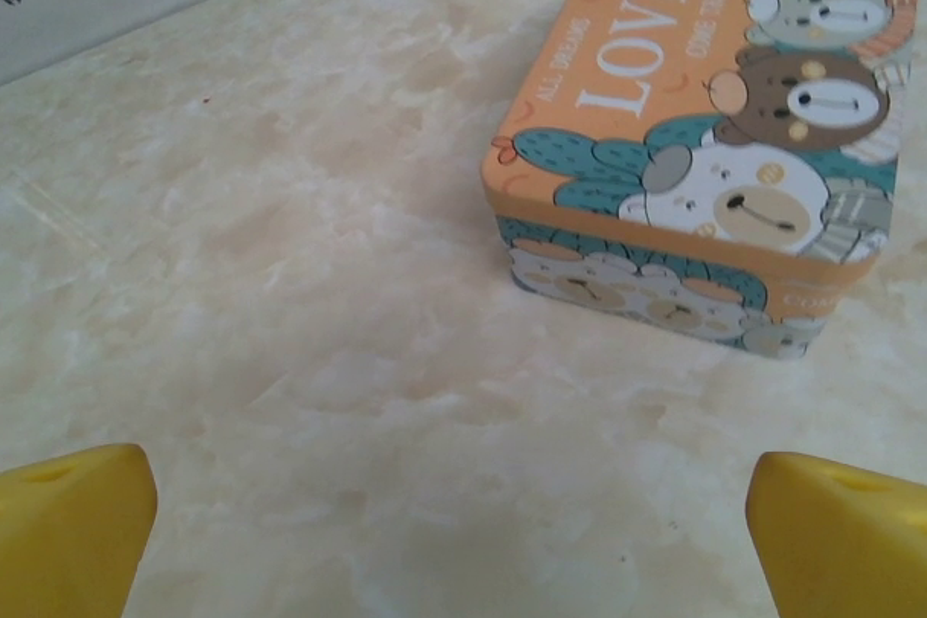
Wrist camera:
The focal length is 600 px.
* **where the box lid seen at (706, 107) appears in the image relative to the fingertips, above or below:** above
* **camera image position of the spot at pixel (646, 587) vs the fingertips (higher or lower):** lower
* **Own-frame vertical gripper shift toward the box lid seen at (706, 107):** up
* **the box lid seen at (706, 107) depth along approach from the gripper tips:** 145mm
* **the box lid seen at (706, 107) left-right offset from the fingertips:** 91mm to the right
